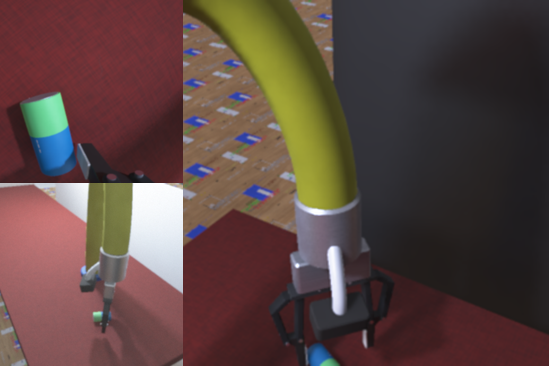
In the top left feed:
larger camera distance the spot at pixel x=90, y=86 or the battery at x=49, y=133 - The spot at pixel x=90, y=86.
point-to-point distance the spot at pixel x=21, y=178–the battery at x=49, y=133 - 6.1 centimetres.
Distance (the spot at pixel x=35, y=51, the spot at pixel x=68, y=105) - 4.4 centimetres.
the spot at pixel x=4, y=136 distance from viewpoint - 10.9 centimetres.
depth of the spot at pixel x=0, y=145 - 10.9 centimetres.
